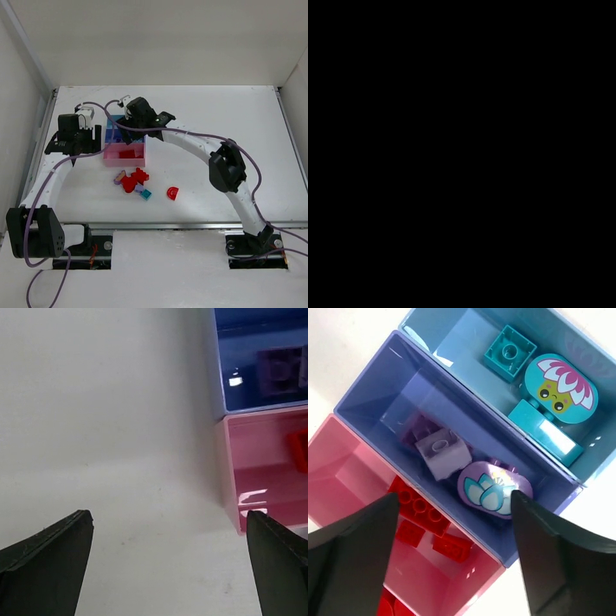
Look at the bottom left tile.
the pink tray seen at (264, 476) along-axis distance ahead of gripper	9 centimeters
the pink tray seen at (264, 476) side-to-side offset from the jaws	7 centimeters right
